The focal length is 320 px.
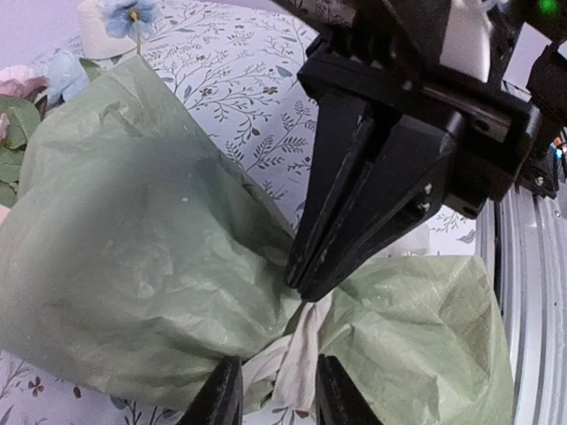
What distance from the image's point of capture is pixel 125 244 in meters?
0.132

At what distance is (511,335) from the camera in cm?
20.4

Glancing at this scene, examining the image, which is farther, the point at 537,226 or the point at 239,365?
the point at 537,226

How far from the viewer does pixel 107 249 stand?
0.128 meters

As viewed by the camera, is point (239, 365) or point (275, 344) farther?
point (275, 344)

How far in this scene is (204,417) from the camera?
0.197 feet

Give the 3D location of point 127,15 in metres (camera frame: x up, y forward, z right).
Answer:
(0.185, 0.233, -0.146)

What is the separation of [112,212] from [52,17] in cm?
55.0

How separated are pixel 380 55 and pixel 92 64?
0.235 metres

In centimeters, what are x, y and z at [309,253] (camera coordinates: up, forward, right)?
(-1.5, 11.7, 1.0)

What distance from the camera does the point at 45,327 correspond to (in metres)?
0.110

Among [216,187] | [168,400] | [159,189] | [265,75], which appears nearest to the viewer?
[168,400]

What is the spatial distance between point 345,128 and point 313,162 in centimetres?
1.7

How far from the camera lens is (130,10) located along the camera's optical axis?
0.759ft

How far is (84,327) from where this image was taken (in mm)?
115

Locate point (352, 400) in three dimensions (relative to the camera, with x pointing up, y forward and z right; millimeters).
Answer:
(-45, 66, 17)

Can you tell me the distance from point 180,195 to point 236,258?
0.043 m

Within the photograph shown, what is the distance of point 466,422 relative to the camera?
0.354 feet

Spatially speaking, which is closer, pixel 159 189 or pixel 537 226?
pixel 159 189

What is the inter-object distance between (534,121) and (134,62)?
266 mm

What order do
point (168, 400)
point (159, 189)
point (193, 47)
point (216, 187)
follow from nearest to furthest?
point (168, 400), point (159, 189), point (216, 187), point (193, 47)

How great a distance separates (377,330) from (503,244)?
0.214m

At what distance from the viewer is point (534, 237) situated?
0.869 ft
